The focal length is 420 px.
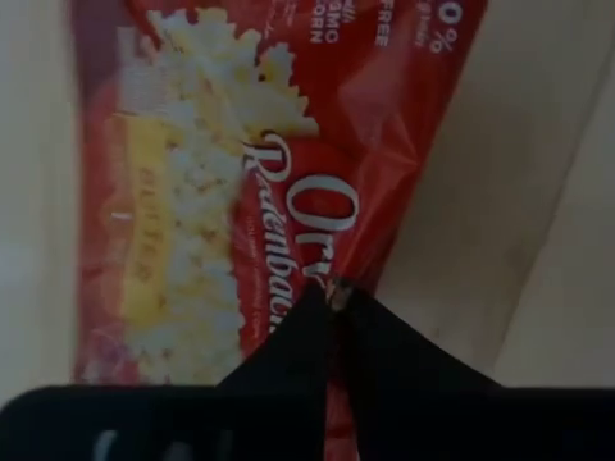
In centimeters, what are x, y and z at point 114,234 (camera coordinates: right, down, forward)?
(-6.2, 0.1, 13.2)

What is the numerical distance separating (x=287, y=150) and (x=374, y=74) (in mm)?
27

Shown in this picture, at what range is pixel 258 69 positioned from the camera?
0.102m

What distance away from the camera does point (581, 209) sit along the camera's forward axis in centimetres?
11.4

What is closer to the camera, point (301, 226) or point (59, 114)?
point (301, 226)

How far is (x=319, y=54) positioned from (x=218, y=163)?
0.039 m

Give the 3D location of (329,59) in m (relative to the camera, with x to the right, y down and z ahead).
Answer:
(0.005, -0.040, 0.097)

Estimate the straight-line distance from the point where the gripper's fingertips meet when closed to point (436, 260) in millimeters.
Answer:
35

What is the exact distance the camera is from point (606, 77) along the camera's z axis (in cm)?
10.6

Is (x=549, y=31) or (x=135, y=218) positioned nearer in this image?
(x=549, y=31)

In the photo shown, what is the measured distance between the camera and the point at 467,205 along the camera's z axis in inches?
4.67

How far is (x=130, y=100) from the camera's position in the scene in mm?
120

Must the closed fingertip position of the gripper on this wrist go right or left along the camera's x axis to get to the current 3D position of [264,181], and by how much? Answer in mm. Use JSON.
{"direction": "left", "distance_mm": 19}

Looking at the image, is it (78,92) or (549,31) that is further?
(78,92)

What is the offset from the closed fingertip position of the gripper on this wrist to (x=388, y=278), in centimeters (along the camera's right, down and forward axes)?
(1.7, -0.5, 1.8)

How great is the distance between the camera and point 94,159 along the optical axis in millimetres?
130

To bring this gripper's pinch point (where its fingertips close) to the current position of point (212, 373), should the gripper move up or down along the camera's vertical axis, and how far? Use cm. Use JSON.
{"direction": "down", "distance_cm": 2.4}

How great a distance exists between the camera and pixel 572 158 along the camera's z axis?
112mm

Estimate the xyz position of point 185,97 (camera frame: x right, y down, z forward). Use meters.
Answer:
(-0.033, -0.036, 0.112)

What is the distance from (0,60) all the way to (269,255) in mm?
111

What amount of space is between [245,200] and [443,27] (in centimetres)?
6.2

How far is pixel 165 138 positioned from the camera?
118mm

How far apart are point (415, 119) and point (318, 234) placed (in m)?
0.036

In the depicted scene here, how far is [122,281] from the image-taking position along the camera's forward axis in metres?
0.133

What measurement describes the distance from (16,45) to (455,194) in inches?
5.69
